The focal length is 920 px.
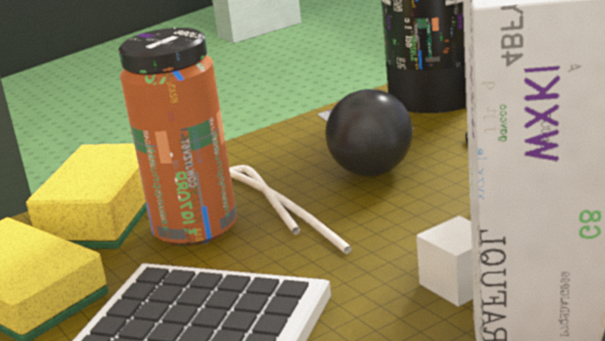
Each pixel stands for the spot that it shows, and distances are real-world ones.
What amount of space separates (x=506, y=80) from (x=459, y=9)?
40.9 cm

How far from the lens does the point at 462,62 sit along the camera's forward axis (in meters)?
0.800

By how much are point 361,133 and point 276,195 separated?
0.259ft

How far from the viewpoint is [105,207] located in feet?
2.084

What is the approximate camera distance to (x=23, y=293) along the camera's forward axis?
545 millimetres

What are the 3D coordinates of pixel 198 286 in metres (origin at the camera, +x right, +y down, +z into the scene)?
(-0.064, 0.071, 0.560)

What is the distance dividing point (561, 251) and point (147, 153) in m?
0.298

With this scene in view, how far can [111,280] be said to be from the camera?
611 millimetres

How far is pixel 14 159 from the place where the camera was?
2.201 metres

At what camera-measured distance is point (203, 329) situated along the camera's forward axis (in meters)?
0.516

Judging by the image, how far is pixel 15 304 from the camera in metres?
0.539

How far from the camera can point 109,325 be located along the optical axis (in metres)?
0.530

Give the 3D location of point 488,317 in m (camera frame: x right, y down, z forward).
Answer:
(0.087, 0.069, 0.436)

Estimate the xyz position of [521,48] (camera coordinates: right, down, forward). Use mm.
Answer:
(89, -50, 379)

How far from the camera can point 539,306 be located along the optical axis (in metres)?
0.431
